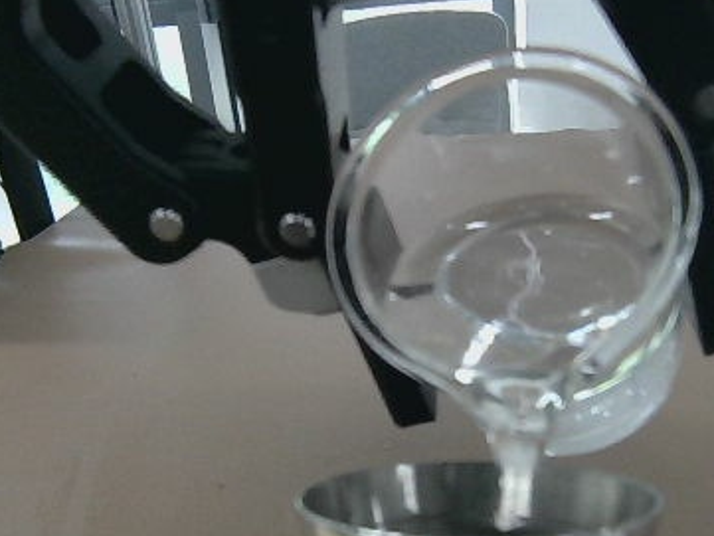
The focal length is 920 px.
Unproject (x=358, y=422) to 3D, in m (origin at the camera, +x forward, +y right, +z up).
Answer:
(0.563, 0.001, -0.095)

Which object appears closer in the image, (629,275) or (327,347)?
(629,275)

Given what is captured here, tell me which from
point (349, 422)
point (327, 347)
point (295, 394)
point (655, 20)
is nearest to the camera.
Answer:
point (655, 20)

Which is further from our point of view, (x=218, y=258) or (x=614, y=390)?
(x=218, y=258)

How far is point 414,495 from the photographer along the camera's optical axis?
13.8cm

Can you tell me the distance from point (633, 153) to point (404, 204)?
0.031 m

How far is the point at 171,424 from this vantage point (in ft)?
1.927

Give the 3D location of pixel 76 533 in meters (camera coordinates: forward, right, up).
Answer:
(0.491, -0.150, -0.142)

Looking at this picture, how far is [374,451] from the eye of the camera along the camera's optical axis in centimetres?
53.1

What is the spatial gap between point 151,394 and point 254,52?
0.543m

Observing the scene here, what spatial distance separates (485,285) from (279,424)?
0.459 m

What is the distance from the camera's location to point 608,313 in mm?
125

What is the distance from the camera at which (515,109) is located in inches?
4.83

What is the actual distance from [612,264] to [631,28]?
0.030m

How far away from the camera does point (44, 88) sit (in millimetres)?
117

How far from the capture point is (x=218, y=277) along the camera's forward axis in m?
0.818

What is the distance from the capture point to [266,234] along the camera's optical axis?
12.8cm

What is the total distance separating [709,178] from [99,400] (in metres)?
0.562

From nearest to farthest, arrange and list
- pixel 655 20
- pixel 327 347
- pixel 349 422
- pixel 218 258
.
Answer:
pixel 655 20 < pixel 349 422 < pixel 327 347 < pixel 218 258

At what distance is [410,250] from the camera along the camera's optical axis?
5.02 inches

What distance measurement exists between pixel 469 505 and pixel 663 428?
1.373 feet

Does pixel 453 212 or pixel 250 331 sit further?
pixel 250 331

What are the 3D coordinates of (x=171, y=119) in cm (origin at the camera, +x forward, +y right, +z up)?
(13.1, -2.6, 2.1)
